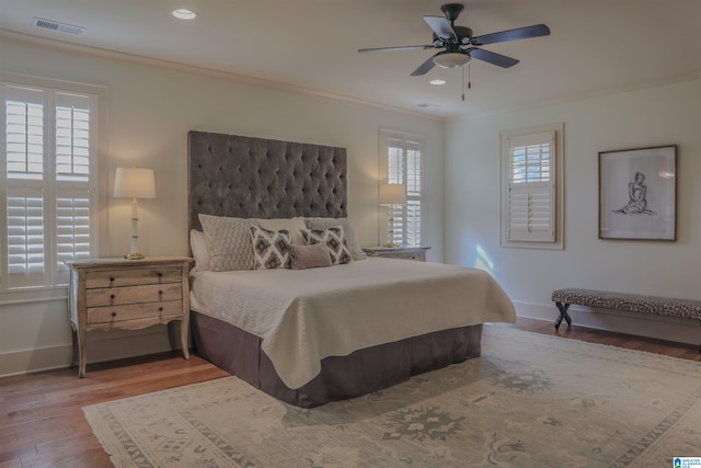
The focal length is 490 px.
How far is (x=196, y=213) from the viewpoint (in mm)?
4430

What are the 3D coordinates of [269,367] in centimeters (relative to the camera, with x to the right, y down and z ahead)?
(-52, 86, 315)

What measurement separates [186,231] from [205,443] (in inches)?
93.1

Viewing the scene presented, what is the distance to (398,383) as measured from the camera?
3.40 meters

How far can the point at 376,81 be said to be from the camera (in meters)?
4.92

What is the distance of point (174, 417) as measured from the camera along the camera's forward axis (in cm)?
283

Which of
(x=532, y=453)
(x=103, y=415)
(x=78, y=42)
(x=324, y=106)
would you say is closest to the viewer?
(x=532, y=453)

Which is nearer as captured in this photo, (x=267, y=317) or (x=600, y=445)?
(x=600, y=445)

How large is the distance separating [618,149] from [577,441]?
12.0 ft

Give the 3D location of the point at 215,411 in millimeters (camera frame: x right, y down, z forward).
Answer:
(-803, 1053, 2910)

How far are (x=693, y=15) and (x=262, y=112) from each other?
3.59 m

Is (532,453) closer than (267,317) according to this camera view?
Yes

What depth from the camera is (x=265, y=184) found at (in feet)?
15.9

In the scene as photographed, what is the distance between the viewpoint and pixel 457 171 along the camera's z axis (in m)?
6.70

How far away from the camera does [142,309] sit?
3.76m

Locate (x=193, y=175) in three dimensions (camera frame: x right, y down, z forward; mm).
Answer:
(-1412, -522, 4406)

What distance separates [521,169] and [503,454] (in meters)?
4.27

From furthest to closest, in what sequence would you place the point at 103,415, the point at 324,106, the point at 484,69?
1. the point at 324,106
2. the point at 484,69
3. the point at 103,415

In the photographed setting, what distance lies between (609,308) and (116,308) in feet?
14.7

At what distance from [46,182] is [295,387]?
2.59m

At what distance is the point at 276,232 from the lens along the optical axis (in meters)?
4.31

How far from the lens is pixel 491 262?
6.32m

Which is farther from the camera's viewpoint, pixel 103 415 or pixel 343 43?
pixel 343 43
